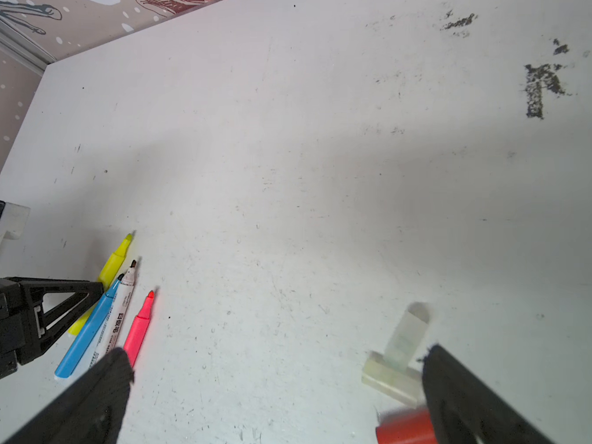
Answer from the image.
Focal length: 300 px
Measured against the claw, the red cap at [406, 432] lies right.
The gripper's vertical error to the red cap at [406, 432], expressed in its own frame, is 12.2 centimeters down.
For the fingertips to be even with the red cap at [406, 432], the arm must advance 4.2 centimeters.
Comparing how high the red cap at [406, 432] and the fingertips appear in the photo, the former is lower.
